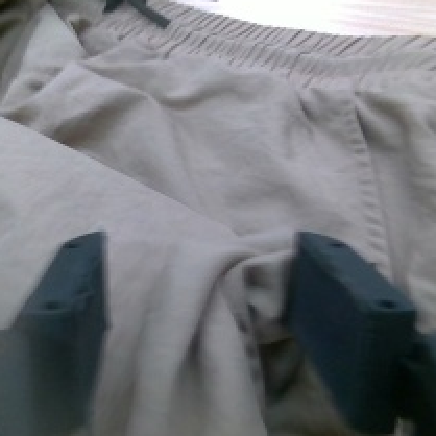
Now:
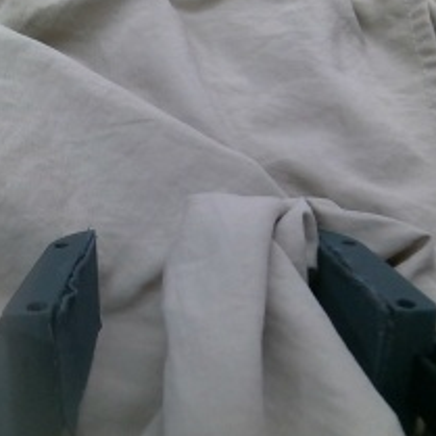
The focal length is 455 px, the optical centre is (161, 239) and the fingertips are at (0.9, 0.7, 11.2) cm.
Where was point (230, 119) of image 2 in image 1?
[211, 197]
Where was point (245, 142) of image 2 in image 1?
[221, 215]
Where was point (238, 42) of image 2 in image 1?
[216, 134]
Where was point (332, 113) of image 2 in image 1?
[284, 190]
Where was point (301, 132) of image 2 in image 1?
[263, 205]
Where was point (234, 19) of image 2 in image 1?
[213, 116]
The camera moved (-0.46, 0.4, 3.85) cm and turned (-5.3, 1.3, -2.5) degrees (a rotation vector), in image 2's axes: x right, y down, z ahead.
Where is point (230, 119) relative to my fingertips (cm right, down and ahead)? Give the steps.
Same point in image 1: (211, 197)
Lens distortion: small
With the camera's turn undone = (211, 197) rotated by (5.3, -1.3, 2.5) degrees = (204, 156)
Disparity in y = 156 − 119 = 37 px
Pixels from centre = 156 − 239 = -83 px
Depth = (focal length × move down − pixels from centre × move ahead) / disparity = (455 × 0.4 − (-83) × 3.85) / 37 = (182 − (-319.55)) / 37 = 501.55 / 37 = 13.6 cm
Right of the camera = (x − centre x) × depth / focal length = (230 − 161) × 13.6 / 455 = 2.1 cm
Down from the camera = (y − centre y) × depth / focal length = (119 − 239) × 13.6 / 455 = -3.6 cm
From the fingertips = (right, down, depth) − fingertips = (2.1, -3.6, 13.6) − (0.9, 0.7, 11.2) = (1.2, -4.3, 2.4) cm
Is that point where the fingertips would close? no
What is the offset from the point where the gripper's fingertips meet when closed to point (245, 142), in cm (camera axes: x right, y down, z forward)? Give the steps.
Same point in image 1: (221, 215)
Lens distortion: small
With the camera's turn undone = (221, 215) rotated by (5.3, -1.3, 2.5) degrees = (213, 175)
Disparity in y = 175 − 142 = 33 px
Pixels from centre = 175 − 239 = -64 px
Depth = (focal length × move down − pixels from centre × move ahead) / disparity = (455 × 0.4 − (-64) × 3.85) / 33 = (182 − (-246.4)) / 33 = 428.4 / 33 = 13.0 cm
Right of the camera = (x − centre x) × depth / focal length = (245 − 161) × 13.0 / 455 = 2.4 cm
Down from the camera = (y − centre y) × depth / focal length = (142 − 239) × 13.0 / 455 = -2.8 cm
From the fingertips = (right, down, depth) − fingertips = (2.4, -2.8, 13.0) − (0.9, 0.7, 11.2) = (1.5, -3.5, 1.8) cm
Is that point where the fingertips would close? no
